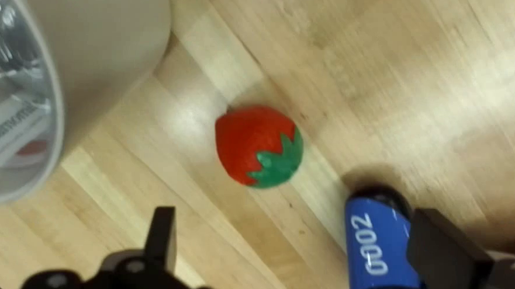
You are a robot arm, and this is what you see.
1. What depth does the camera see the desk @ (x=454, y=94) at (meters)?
Depth: 0.208 meters.
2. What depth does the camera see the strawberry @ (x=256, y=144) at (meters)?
Depth: 0.210 meters.
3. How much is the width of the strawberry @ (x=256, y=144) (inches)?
Best guess: 1.8 inches.
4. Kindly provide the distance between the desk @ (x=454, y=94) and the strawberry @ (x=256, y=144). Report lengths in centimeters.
I get 9.9 centimeters.
